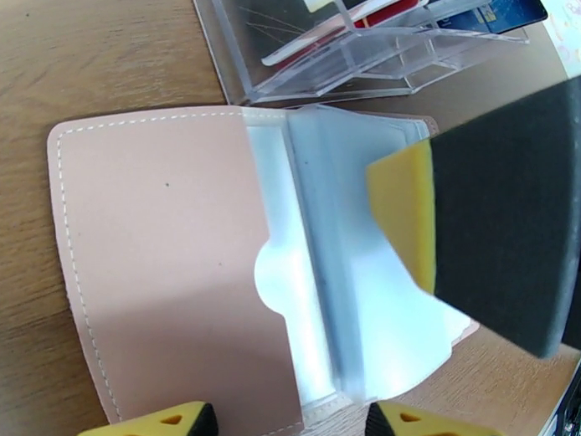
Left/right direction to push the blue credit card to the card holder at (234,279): left.
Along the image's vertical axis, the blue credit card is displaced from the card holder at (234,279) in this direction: up.
